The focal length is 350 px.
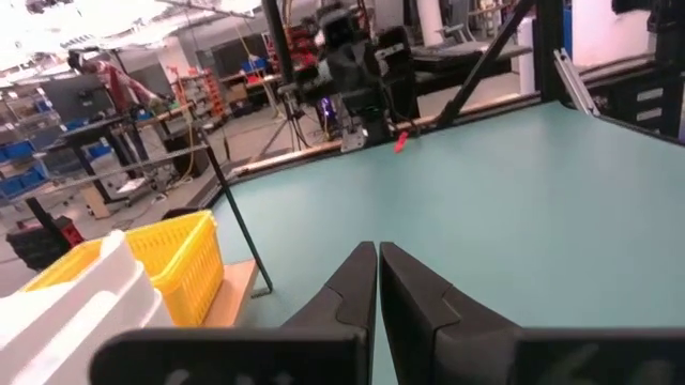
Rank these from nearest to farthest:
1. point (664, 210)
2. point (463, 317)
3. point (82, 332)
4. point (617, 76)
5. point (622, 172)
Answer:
point (463, 317) < point (82, 332) < point (664, 210) < point (622, 172) < point (617, 76)

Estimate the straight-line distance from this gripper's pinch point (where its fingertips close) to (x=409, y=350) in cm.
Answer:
4.0

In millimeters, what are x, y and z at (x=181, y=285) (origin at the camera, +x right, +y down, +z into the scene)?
(-136, 74, 286)

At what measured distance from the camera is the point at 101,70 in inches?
137.35

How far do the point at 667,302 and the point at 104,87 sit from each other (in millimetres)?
4336

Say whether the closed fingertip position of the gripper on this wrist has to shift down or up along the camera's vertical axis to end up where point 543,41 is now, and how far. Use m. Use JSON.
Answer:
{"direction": "up", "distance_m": 0.303}

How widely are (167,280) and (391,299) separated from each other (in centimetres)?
24.7

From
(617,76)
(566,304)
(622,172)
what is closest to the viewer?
(566,304)

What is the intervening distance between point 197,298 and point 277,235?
0.484ft

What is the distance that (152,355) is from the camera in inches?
1.39

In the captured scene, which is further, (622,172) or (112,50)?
(112,50)

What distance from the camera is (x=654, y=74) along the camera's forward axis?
660 mm

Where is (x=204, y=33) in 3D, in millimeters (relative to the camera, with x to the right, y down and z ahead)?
(-1468, -1694, 3593)

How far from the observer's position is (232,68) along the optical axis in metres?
3.716

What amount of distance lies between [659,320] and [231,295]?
13.23 inches

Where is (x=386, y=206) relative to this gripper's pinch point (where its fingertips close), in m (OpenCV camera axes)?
(0.042, -0.005, 0.324)

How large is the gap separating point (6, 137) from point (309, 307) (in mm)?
4784

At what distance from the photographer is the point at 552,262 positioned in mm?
284

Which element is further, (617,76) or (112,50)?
(112,50)

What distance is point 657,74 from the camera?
0.660 meters

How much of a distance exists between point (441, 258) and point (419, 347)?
27.2 cm

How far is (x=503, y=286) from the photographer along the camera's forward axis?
27.8cm

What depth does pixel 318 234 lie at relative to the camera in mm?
421

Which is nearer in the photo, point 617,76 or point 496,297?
point 496,297

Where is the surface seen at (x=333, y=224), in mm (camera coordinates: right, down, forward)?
(-15, 35, 433)

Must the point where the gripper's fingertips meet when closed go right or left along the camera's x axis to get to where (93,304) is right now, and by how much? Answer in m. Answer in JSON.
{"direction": "left", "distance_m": 0.141}

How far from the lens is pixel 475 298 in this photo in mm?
274
